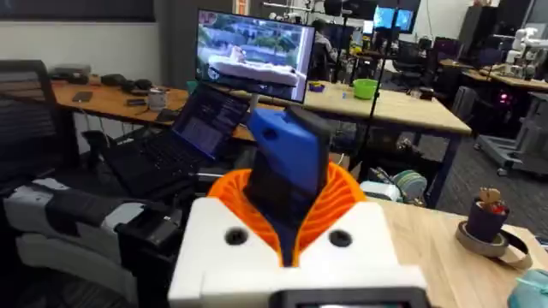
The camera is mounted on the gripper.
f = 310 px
Does the monitor at (253, 50) surpass 60 centimetres in width? (yes/no) no
